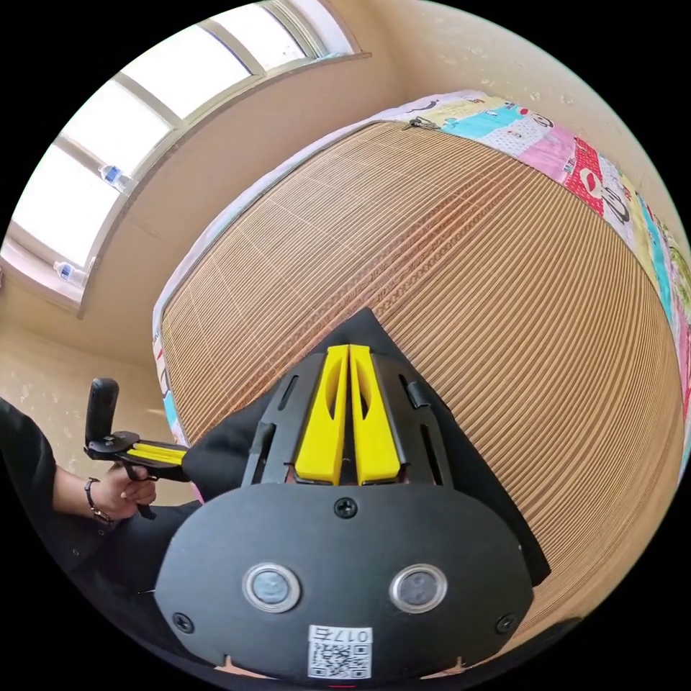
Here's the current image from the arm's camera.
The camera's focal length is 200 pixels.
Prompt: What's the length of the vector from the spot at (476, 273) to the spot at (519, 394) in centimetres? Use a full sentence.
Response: The 3D distance between the spot at (476, 273) and the spot at (519, 394) comes to 13.5 cm.

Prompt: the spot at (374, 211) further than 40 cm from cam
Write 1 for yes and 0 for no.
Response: 0

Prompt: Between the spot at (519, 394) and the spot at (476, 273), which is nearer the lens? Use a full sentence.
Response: The nearer to the camera, of the spot at (476, 273) and the spot at (519, 394), is the spot at (519, 394).

